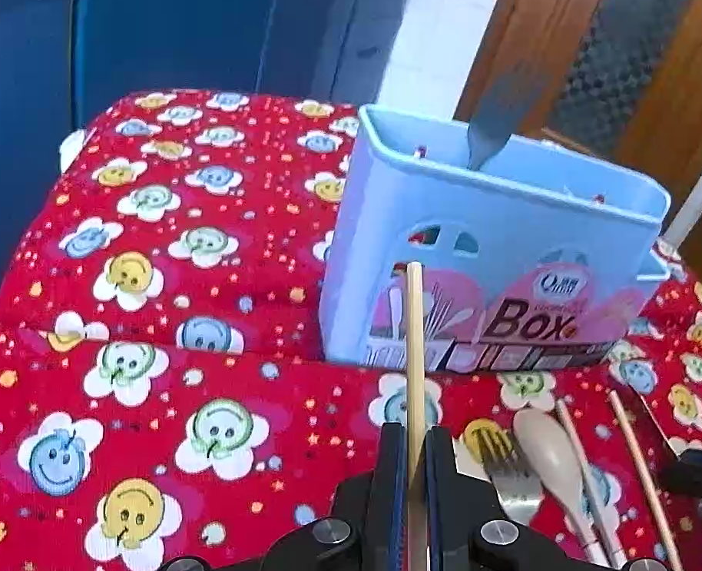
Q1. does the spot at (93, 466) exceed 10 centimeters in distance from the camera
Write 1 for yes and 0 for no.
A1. 1

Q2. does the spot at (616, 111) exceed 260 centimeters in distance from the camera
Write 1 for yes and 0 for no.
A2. 0

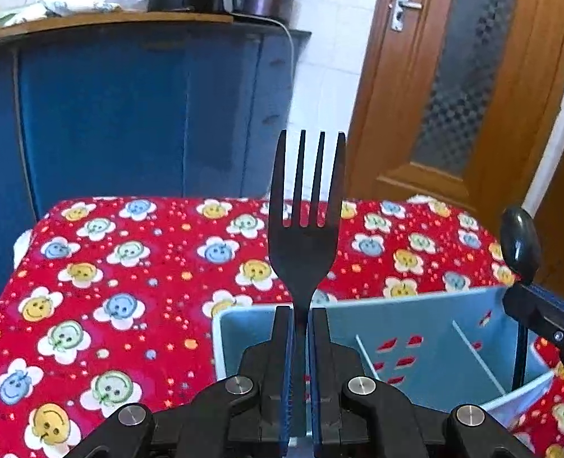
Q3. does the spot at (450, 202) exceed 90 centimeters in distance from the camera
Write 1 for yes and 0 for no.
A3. 1

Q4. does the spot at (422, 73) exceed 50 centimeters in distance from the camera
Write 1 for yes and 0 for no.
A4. 1

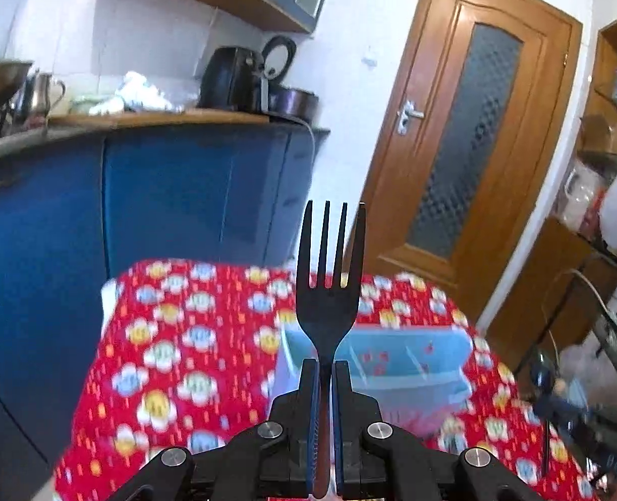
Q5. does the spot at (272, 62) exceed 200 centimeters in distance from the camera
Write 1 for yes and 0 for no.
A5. 0

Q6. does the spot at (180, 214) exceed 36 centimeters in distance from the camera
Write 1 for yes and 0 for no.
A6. 1

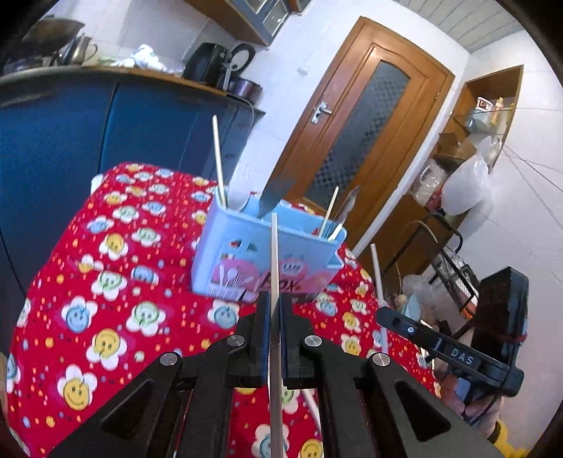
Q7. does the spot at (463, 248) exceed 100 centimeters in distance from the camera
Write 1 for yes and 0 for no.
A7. 0

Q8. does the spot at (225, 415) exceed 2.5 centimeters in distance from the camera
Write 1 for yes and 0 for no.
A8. 1

